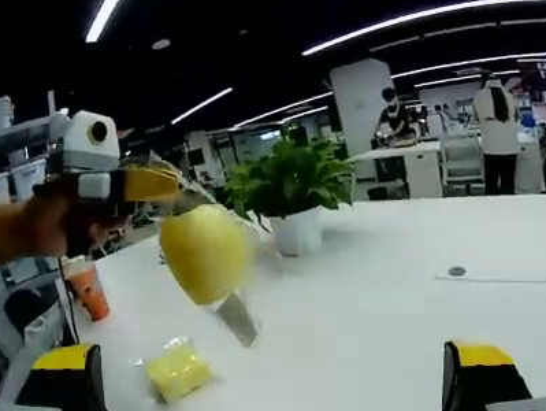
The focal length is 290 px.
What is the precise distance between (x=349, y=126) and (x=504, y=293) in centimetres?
543.9

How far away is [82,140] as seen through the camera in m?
0.248

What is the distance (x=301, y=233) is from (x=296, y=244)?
3.7 centimetres

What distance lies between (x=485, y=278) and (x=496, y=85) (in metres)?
2.547

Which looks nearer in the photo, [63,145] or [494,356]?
[494,356]

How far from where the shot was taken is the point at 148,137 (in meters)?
5.643

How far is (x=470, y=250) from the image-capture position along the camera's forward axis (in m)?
0.569

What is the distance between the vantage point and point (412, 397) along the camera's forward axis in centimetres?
26.0

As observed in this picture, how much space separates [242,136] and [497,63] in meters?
5.449

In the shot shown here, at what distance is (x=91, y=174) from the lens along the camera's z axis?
0.216 m

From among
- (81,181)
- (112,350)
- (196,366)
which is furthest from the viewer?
(112,350)

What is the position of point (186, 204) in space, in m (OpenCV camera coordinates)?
(-0.068, -0.001, 0.220)

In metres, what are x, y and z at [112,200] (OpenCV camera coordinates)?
(-0.139, -0.006, 0.223)

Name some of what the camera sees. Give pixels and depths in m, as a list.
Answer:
- yellow silicone block (204, 251): 0.203 m

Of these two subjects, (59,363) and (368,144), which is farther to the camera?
(368,144)

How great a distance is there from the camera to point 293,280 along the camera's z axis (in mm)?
686

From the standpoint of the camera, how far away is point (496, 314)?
33.4cm

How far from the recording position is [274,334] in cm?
48.0
